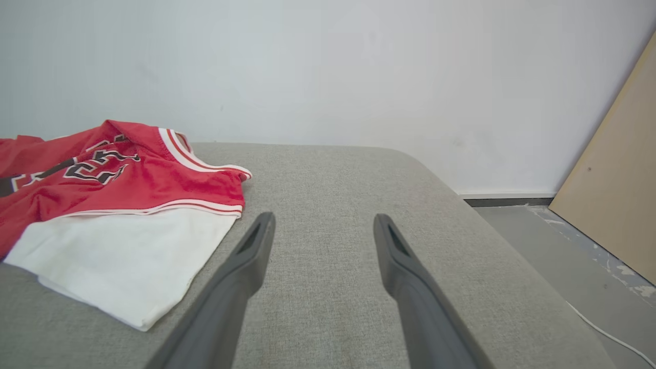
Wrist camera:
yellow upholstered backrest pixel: Not found
